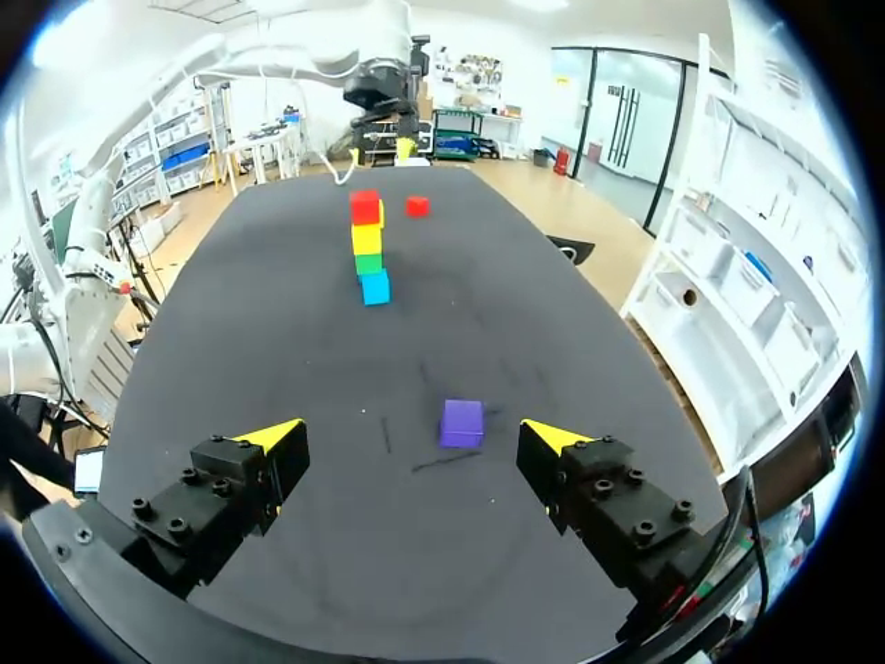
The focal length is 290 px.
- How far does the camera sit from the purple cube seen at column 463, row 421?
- around 20.9 cm
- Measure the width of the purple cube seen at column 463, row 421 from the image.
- around 3.3 cm
